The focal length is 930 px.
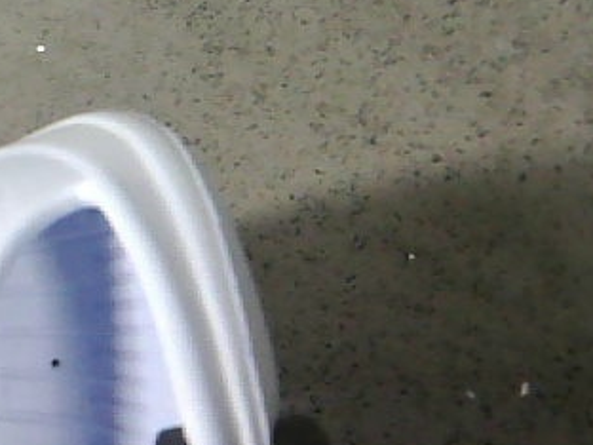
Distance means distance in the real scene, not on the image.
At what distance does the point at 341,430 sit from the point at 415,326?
4.0 centimetres

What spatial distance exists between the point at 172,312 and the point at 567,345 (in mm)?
167

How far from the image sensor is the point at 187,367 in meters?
0.104

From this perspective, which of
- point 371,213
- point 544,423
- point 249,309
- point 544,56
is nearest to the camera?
point 249,309

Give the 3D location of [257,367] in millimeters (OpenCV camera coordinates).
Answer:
(-5, 17, 107)

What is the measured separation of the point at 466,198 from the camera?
0.934ft

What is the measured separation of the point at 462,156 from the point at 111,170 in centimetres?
18.5

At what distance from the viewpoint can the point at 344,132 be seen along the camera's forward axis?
1.075ft

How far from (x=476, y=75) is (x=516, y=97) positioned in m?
0.018

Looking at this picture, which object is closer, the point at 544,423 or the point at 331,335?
the point at 544,423

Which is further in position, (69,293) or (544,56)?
(544,56)

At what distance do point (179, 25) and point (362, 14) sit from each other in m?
0.107

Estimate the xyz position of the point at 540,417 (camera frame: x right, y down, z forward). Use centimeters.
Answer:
(6.3, 5.1, 24.6)

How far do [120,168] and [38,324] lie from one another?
42 millimetres

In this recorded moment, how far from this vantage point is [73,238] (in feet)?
0.486

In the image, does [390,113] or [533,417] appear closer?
[533,417]

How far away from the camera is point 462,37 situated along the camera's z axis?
30.8 centimetres

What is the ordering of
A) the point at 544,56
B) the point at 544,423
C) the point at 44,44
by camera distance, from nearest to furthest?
1. the point at 544,423
2. the point at 544,56
3. the point at 44,44

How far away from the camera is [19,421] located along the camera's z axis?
15.4 cm

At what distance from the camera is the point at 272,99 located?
358 millimetres

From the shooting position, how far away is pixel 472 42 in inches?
11.99

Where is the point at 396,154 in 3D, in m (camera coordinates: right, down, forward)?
(0.033, -0.022, 0.308)

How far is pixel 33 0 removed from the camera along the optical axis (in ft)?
1.701
